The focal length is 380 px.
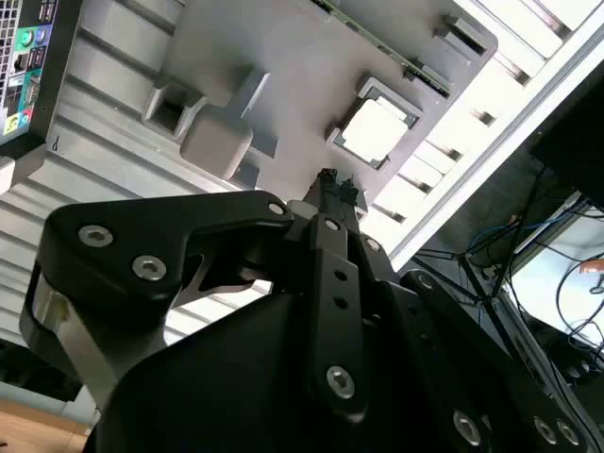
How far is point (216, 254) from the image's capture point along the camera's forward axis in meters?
0.10

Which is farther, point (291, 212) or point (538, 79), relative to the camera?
point (538, 79)

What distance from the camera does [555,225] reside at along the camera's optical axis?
120.0 centimetres

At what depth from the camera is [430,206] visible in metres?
0.37

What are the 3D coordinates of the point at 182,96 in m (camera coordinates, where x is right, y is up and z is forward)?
(-0.096, 0.105, 0.305)

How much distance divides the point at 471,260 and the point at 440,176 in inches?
47.80

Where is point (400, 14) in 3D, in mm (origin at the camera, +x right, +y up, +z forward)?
(74, 156, 275)

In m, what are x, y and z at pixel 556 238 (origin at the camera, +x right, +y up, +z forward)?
(0.839, -0.044, 1.215)

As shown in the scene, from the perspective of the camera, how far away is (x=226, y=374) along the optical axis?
6.4 cm

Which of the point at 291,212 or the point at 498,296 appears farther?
the point at 498,296

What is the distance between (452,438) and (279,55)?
0.29 m

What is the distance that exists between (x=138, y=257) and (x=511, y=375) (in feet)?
0.30

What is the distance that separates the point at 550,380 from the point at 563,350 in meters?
0.81

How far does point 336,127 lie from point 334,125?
1.2 centimetres

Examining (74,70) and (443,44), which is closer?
(443,44)

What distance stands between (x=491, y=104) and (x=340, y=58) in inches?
5.34

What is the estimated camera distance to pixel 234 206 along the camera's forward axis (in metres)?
0.11

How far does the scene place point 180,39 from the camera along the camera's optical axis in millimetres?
288

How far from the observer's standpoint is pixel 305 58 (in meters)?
0.29

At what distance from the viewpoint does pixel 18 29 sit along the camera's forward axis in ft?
0.79

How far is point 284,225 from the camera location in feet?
0.36

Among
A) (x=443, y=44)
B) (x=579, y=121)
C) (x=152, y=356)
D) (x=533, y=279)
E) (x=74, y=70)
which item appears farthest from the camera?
(x=533, y=279)

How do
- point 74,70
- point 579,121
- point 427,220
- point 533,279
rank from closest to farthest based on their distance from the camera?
1. point 74,70
2. point 427,220
3. point 579,121
4. point 533,279
